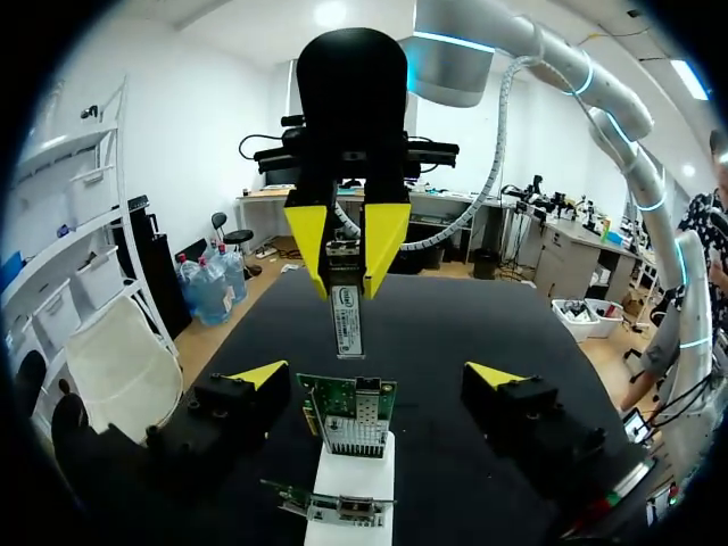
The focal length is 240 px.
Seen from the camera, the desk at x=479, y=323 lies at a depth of 1.4ft.
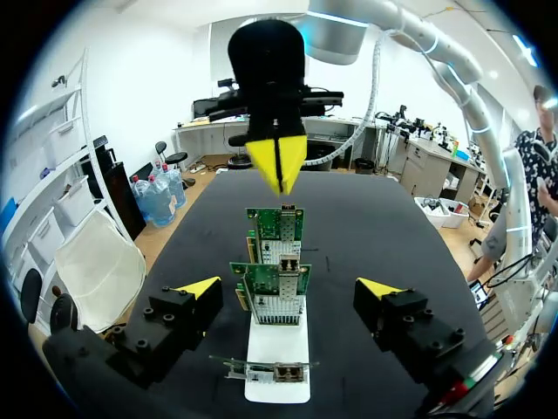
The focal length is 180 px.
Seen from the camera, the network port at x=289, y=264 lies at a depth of 0.4ft.
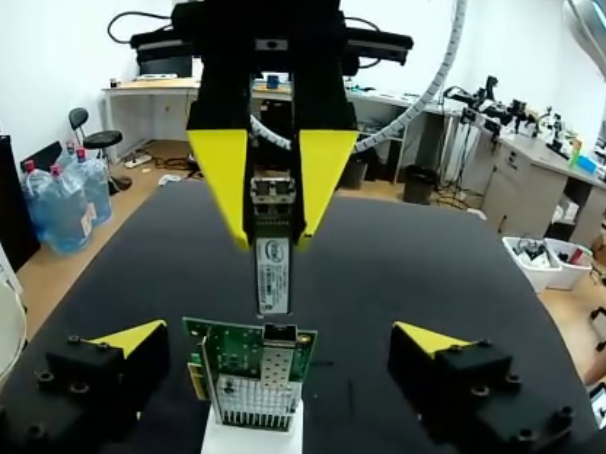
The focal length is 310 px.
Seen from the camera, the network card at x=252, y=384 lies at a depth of 0.5ft.
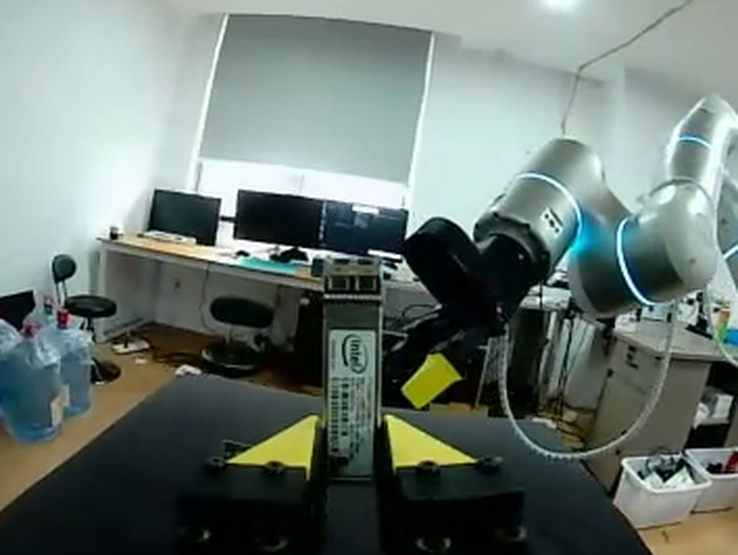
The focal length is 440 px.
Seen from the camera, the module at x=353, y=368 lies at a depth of 0.4ft.
